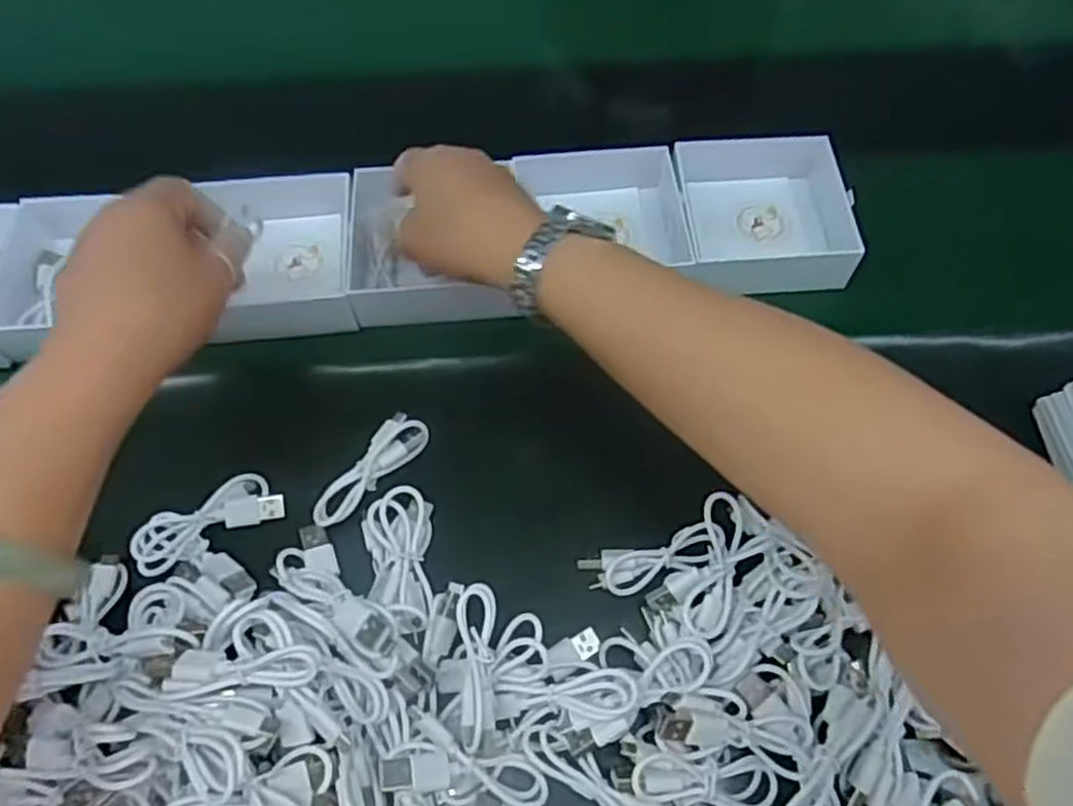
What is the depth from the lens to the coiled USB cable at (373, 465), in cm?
40.2
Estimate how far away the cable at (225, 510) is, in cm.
38.8
